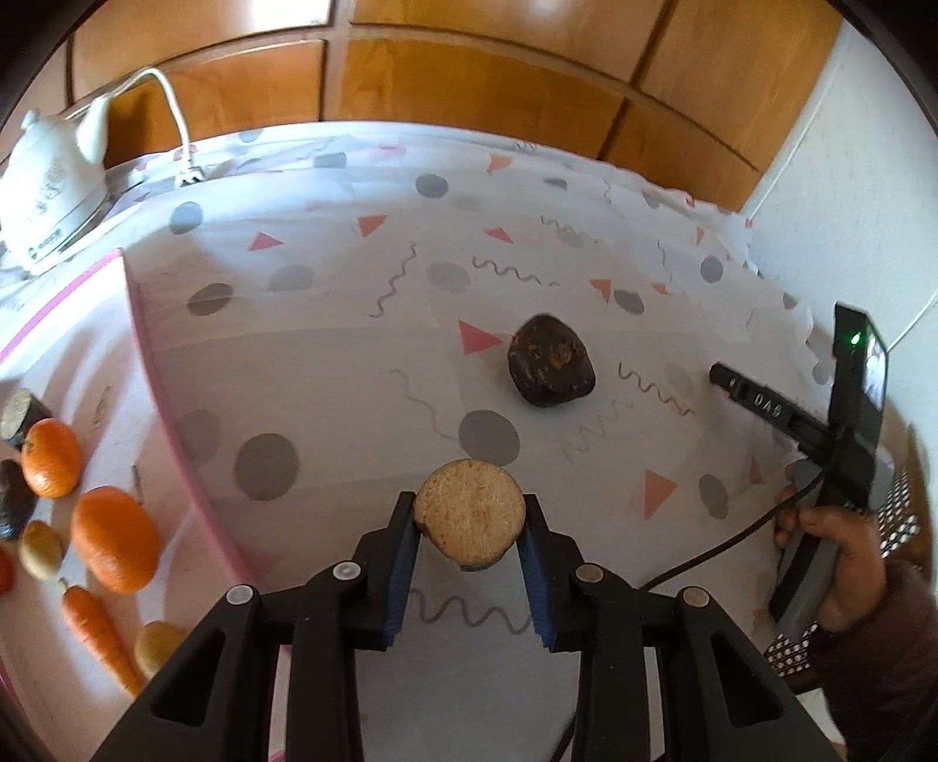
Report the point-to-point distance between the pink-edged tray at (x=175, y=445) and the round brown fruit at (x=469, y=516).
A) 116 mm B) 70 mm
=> A) 116 mm
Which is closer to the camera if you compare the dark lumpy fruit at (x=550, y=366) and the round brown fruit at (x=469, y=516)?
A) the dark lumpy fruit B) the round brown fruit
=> B) the round brown fruit
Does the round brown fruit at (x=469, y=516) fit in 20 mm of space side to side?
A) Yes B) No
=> B) No
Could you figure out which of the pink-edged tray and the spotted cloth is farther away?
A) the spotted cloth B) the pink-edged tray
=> A) the spotted cloth
